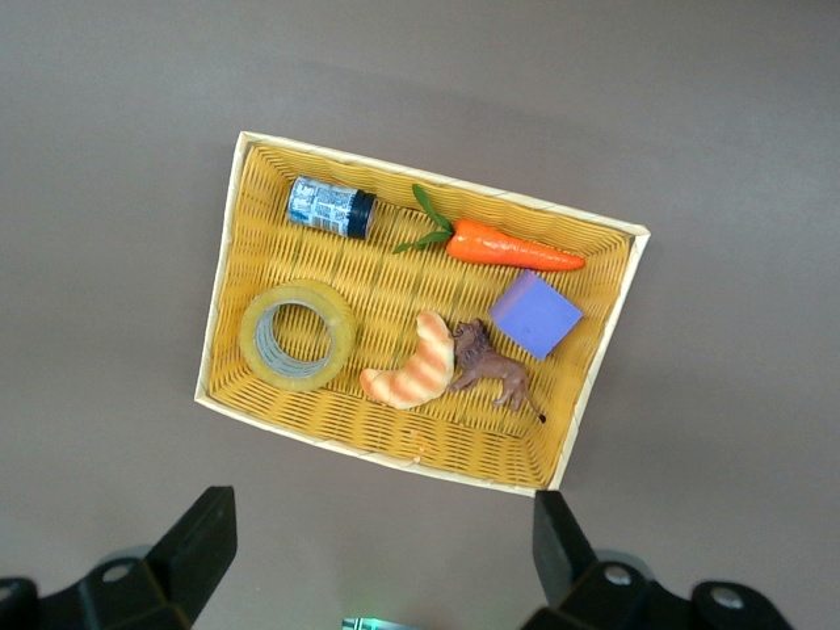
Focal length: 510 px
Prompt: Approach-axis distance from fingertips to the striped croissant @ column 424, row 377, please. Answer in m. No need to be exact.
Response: The approach depth from the fingertips to the striped croissant @ column 424, row 377 is about 0.36 meters.

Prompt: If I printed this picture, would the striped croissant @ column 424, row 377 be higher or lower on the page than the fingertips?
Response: The striped croissant @ column 424, row 377 is higher in the picture.

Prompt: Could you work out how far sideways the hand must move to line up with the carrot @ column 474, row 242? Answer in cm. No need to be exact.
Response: Relative to the jaws, the side-to-side position of the carrot @ column 474, row 242 is 6 centimeters right.

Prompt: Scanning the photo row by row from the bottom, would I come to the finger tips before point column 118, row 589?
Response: No.

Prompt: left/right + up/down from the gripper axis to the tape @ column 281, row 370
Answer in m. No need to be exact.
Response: The sideways and vertical offset from the gripper's axis to the tape @ column 281, row 370 is 0.13 meters left and 0.04 meters down.

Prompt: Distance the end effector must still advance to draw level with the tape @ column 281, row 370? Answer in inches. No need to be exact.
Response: In the gripper's forward direction, the gap from the tips to the tape @ column 281, row 370 measures 14 inches.

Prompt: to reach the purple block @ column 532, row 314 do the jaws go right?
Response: yes

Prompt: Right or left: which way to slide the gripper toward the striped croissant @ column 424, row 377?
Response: To grasp the striped croissant @ column 424, row 377, the jaws have to slide right.

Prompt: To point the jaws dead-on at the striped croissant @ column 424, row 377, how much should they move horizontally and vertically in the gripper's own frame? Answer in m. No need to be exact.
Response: The alignment correction needed for the striped croissant @ column 424, row 377 in the gripper's own frame is 0.02 meters right and 0.05 meters down.

